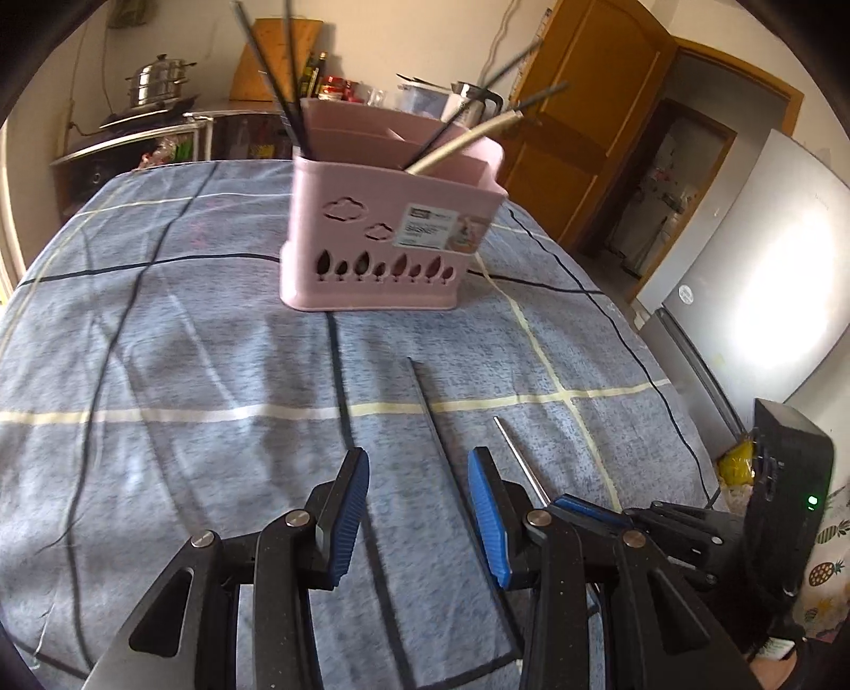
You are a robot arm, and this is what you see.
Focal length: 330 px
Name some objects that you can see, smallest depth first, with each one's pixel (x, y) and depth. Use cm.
1. chopstick: [498, 122]; 14.2 cm
2. pink plastic basket: [365, 232]; 19.9 cm
3. electric kettle: [489, 104]; 92.1 cm
4. clear plastic container: [412, 98]; 101.9 cm

